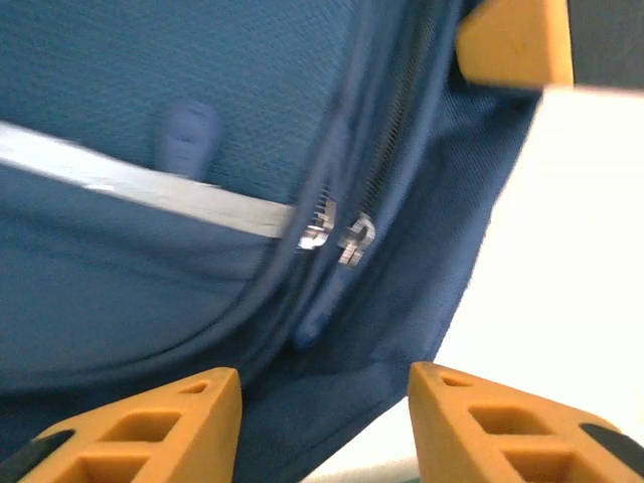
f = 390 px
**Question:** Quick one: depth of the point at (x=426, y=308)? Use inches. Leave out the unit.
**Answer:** 4.5

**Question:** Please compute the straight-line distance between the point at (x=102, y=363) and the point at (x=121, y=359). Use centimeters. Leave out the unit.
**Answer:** 0.5

